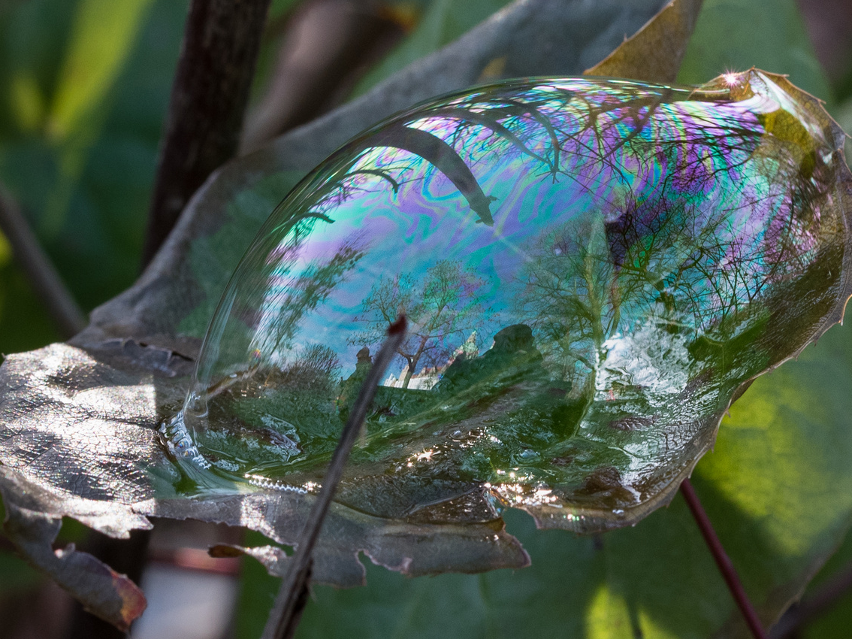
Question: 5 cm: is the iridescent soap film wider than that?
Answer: nope

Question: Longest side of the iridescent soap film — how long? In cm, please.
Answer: 5.9 cm

